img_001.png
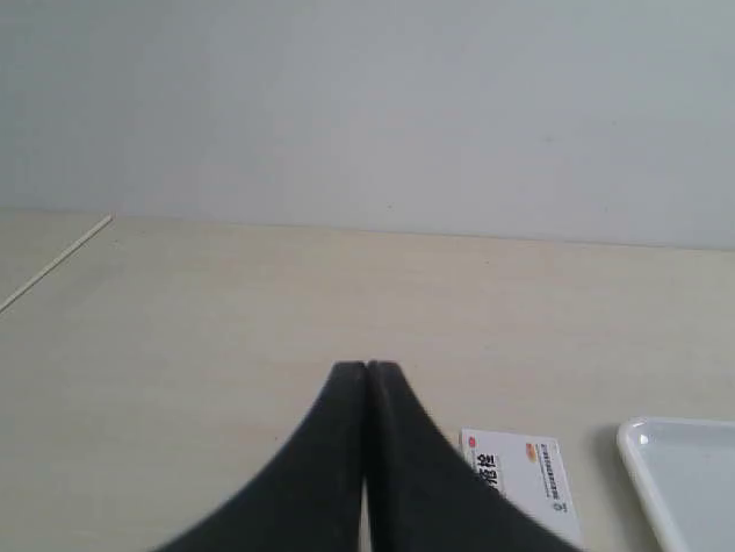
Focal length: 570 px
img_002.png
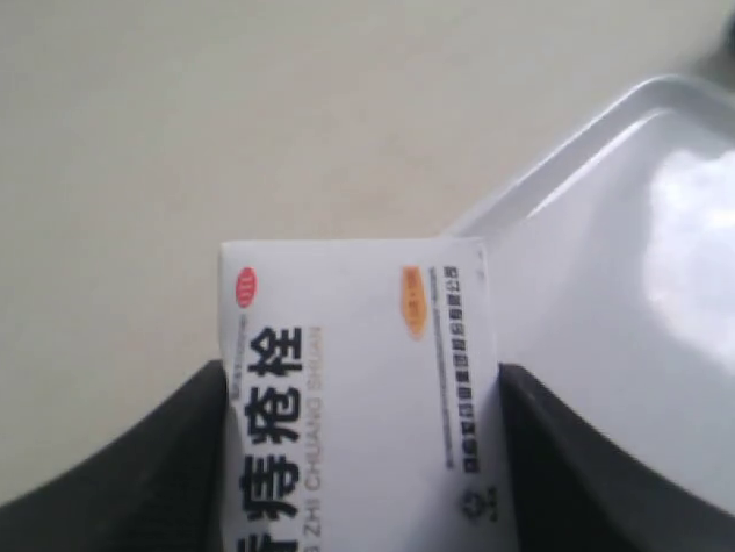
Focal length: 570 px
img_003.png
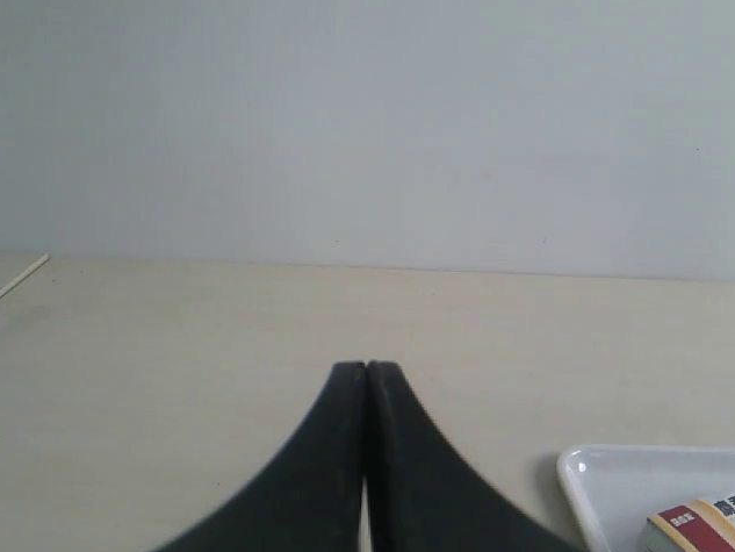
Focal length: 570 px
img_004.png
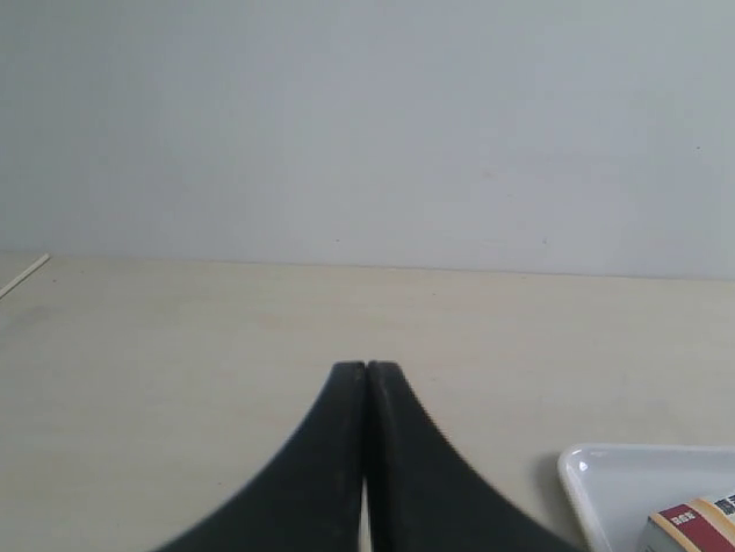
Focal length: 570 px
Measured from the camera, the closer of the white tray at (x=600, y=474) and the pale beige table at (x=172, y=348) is the white tray.
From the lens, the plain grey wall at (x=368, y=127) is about 621 mm away.
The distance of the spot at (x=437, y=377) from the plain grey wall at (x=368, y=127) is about 284 mm.
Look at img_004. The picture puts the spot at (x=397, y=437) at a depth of 86 mm.
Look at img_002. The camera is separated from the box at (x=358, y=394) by 101 mm.
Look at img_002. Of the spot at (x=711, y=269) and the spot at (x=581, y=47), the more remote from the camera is the spot at (x=581, y=47).
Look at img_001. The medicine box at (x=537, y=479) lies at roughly 367 mm from the camera.
